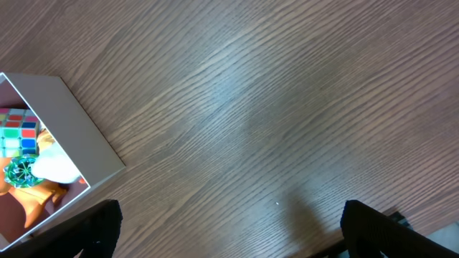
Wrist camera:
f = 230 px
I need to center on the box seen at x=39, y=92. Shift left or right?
left

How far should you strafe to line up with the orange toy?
12.2 in to the left

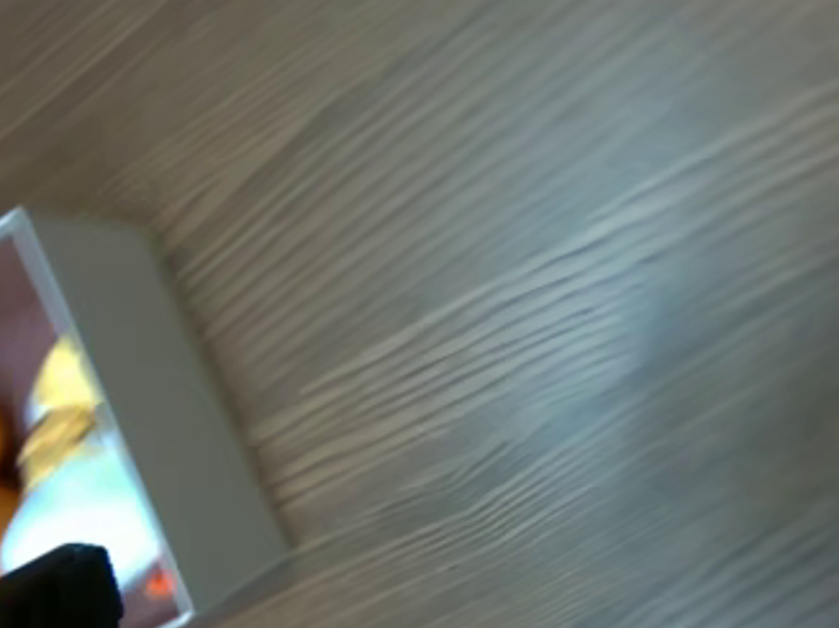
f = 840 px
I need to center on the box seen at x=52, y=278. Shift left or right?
left

